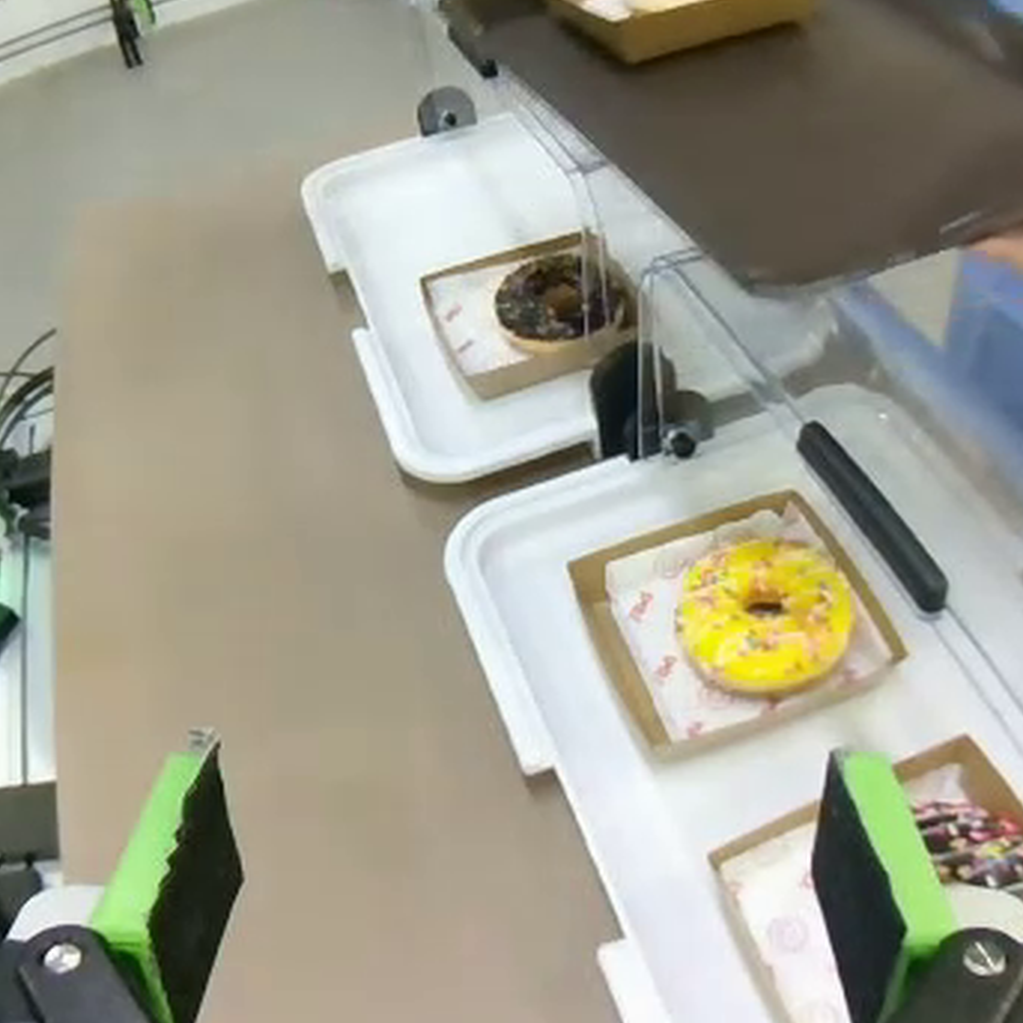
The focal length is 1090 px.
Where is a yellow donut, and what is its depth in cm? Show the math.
Position in the image: (765, 618)
Opposite edges: (678, 618), (854, 618)
Size in the image = 854 - 678 = 176 px
Real size ≈ 9.3 cm
Depth = focal length * real size / size in the image = 1090 * 9.3 / 176 = 57.6 cm
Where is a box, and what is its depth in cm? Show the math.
Position in the image: (592, 568)
Opposite edges: (604, 669), (859, 575)
Size in the image = sqrt((859 - 604)^2 + (669 - 575)^2) = 272 px
Real size ≈ 14.7 cm
Depth = focal length * real size / size in the image = 1090 * 14.7 / 272 = 58.9 cm
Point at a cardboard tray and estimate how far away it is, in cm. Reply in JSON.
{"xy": [544, 368], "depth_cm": 72.8}
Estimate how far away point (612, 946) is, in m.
0.443
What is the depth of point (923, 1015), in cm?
8.1
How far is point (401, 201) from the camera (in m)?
0.956
